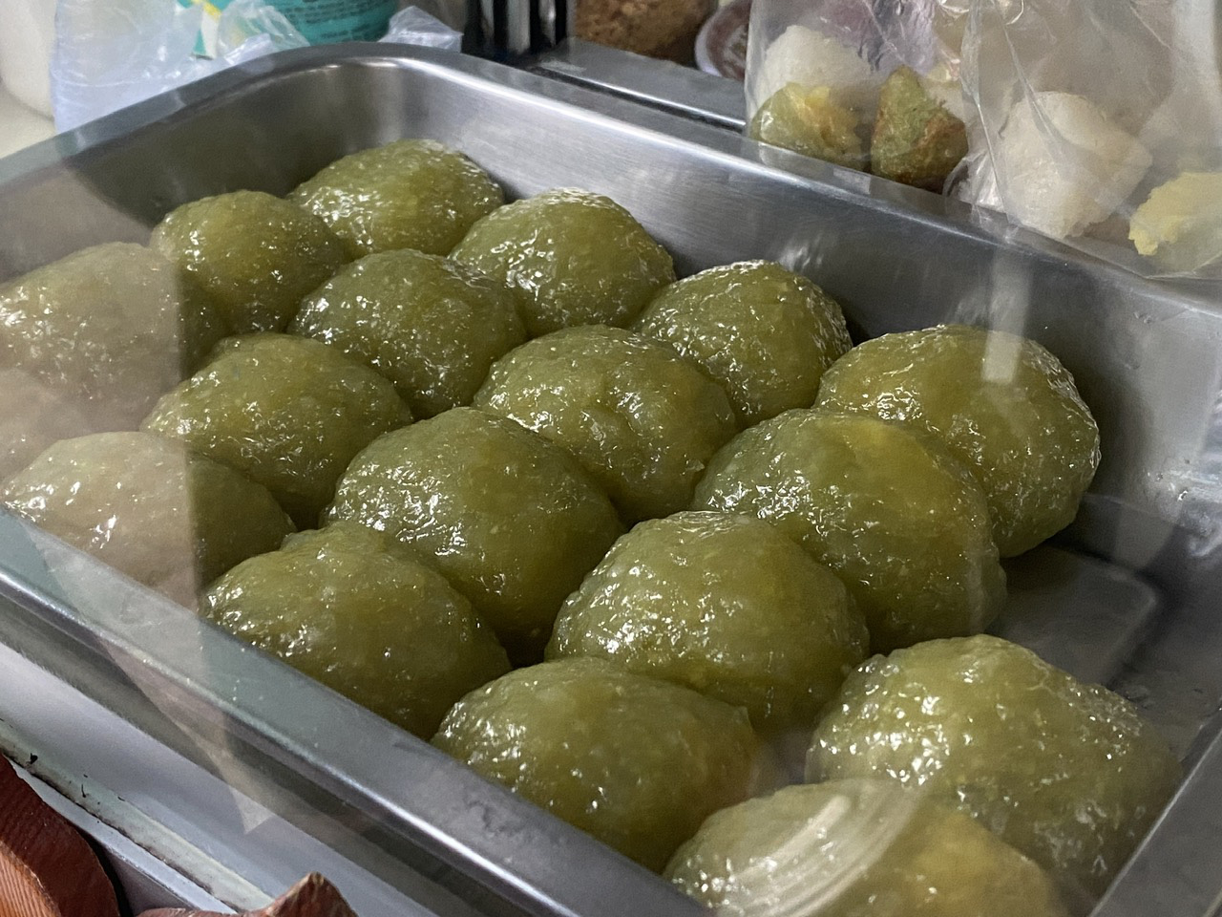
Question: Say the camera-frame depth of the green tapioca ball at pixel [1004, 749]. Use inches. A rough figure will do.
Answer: 15 inches.

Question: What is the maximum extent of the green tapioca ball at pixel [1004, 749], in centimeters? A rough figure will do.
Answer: 7 centimeters.

